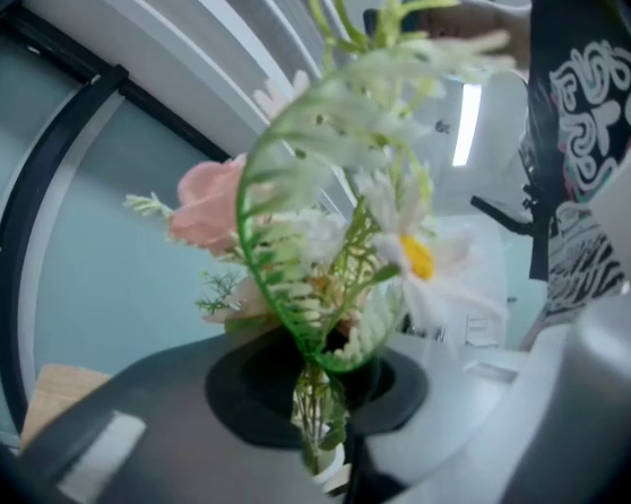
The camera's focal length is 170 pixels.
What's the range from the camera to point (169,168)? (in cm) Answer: about 65.5 cm
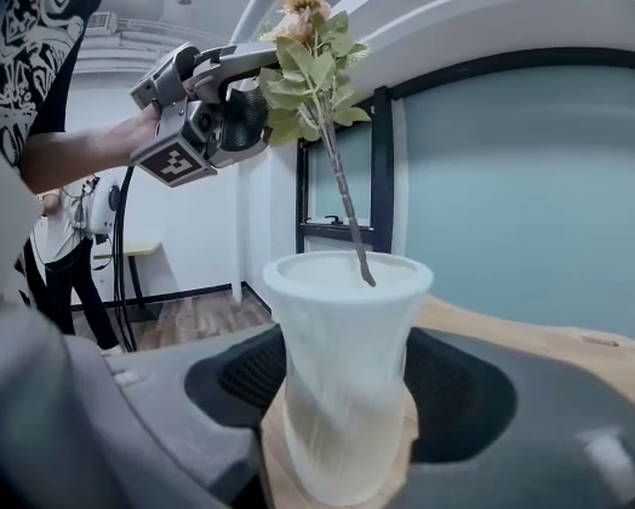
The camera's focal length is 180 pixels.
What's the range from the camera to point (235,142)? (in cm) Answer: about 15.2 cm
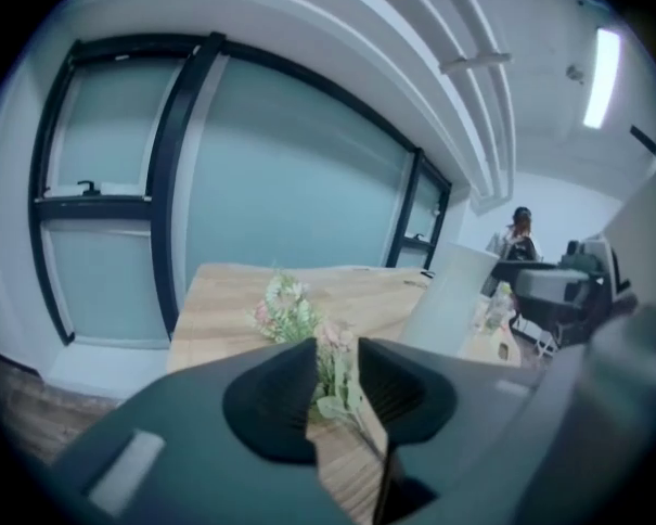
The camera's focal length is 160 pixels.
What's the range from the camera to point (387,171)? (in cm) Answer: about 124.5 cm
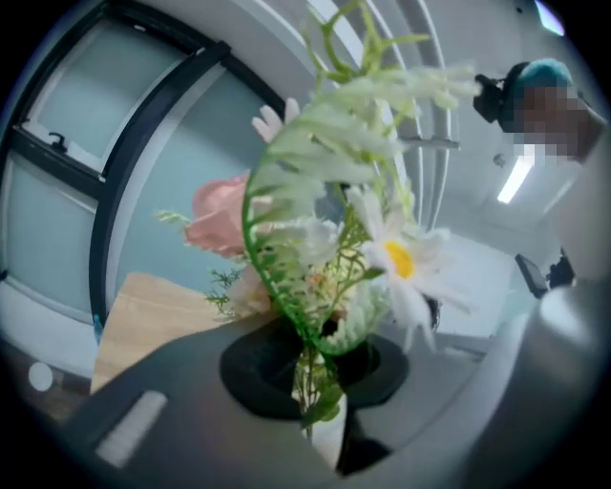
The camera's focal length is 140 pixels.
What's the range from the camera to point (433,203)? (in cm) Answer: about 121.5 cm
